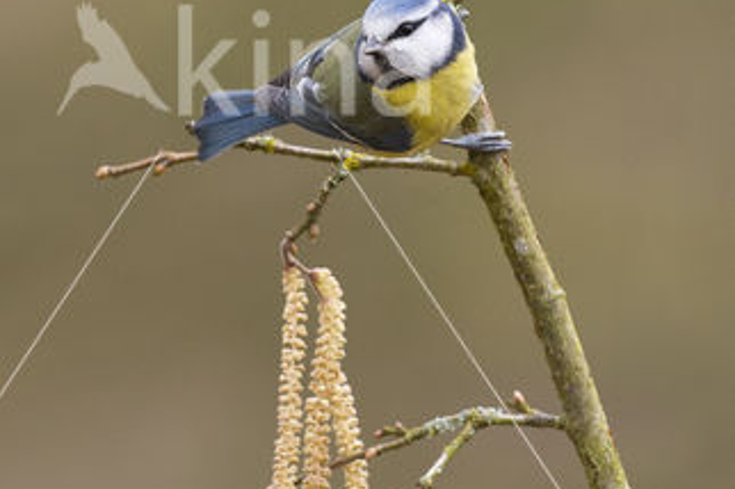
Query: Estimate how far the hazel branch located at x=295, y=154 lies from the blue tit located at x=366, y=85 in the physical scene.
Result: 13.7 cm
Query: Let me know whether the blue tit exceeds 7 cm in width. Write 1 for yes and 0 for no.
Result: 0
Query: Where along the depth axis is the hazel branch located at x=295, y=154, counting from the camera?
Result: 73.2 cm
Query: Give an estimate of the overall length of the hazel branch located at x=295, y=154.
Result: 11.4 cm
Query: Report the depth value at the blue tit.
Result: 86.4 cm
